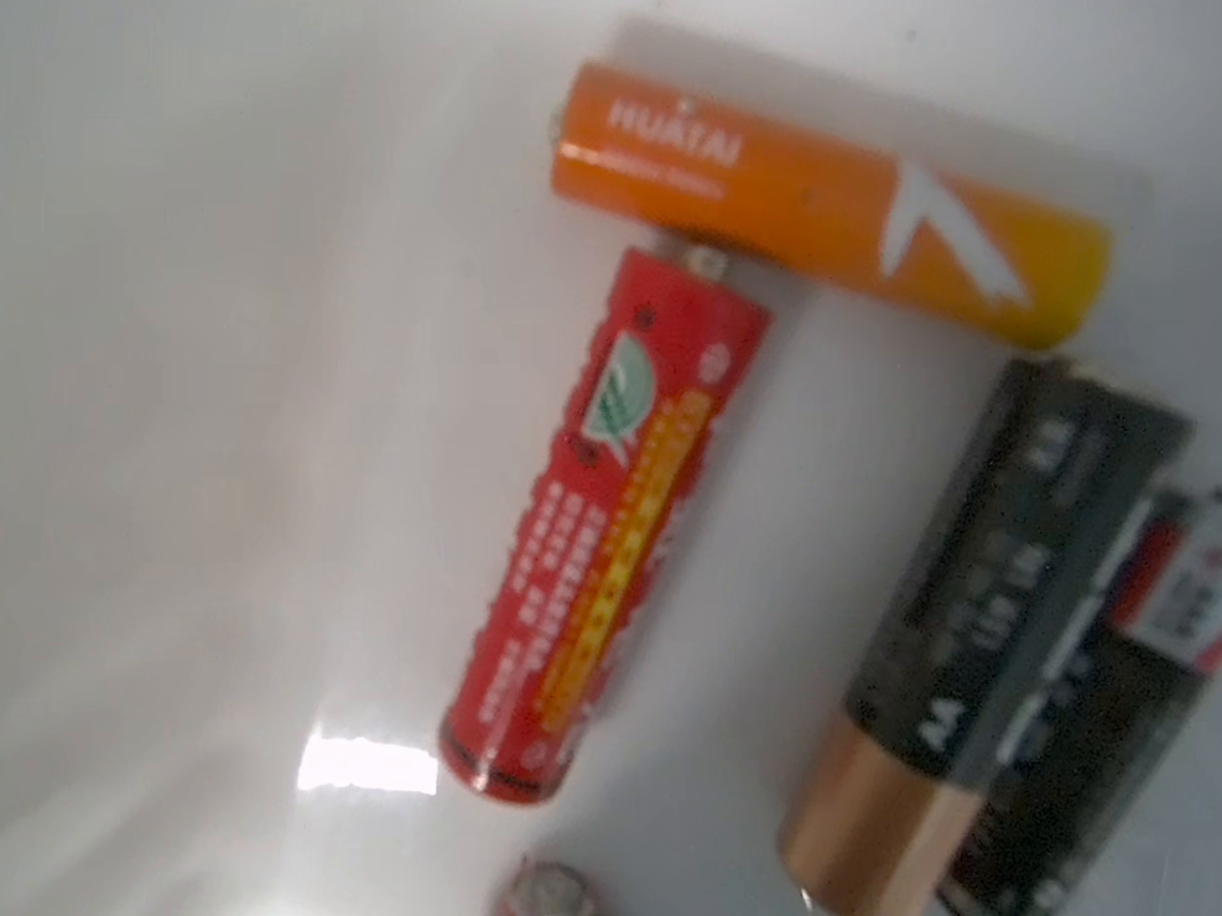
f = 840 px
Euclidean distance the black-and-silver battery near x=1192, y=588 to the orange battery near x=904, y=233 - 1.5 inches
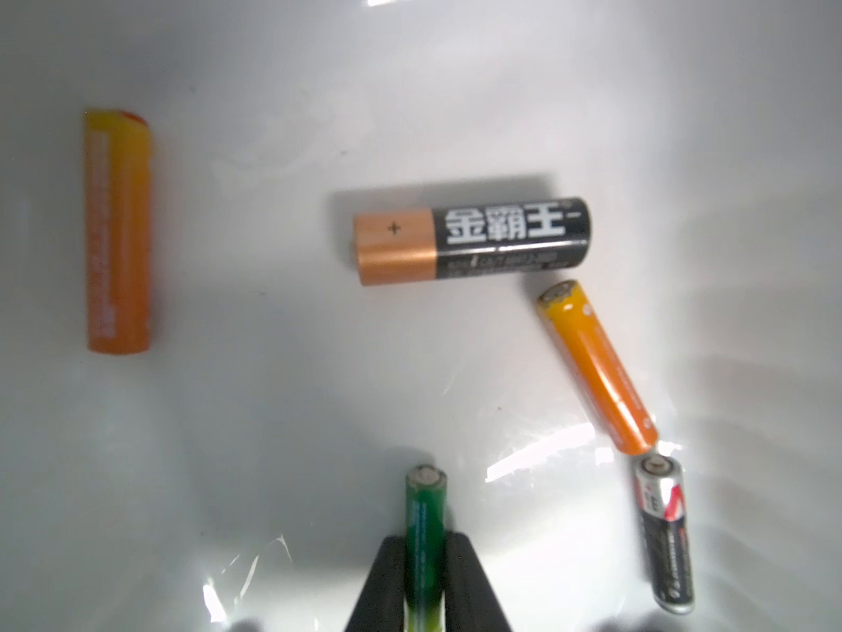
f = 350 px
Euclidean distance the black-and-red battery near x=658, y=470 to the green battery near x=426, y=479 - 2.3 inches
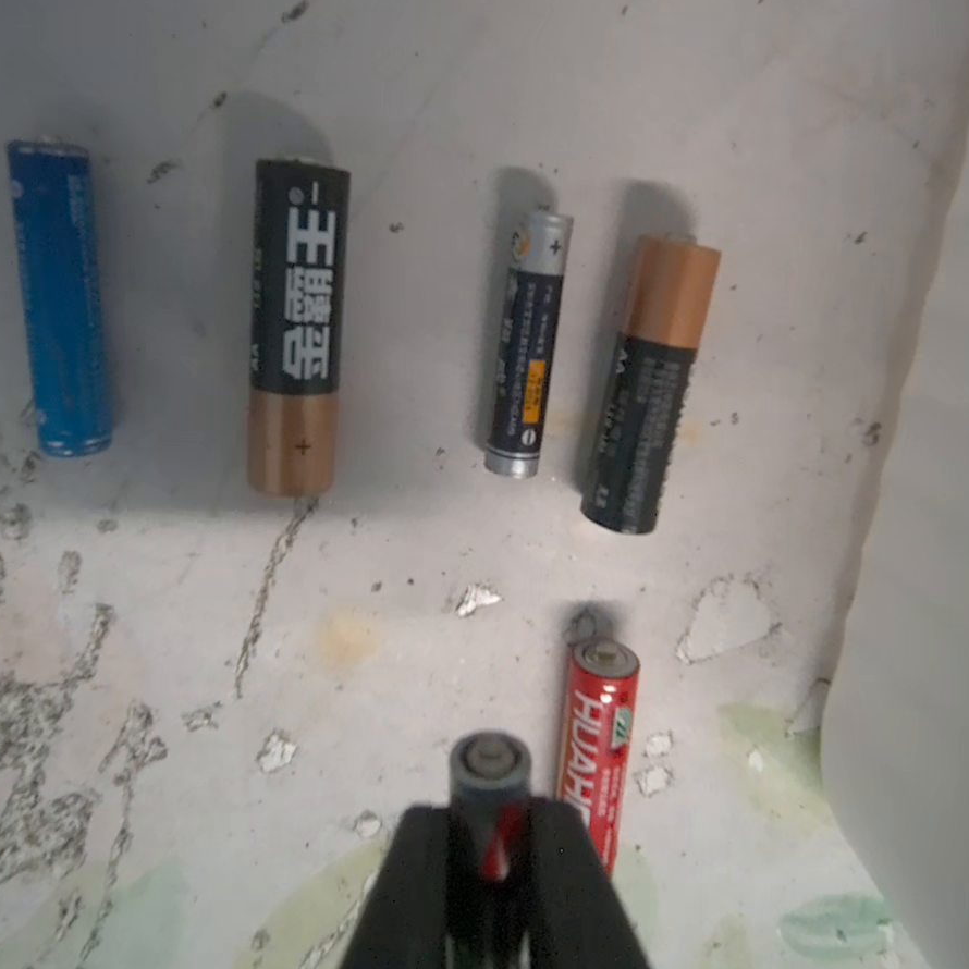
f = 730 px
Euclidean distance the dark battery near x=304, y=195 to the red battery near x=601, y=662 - 3.8 inches
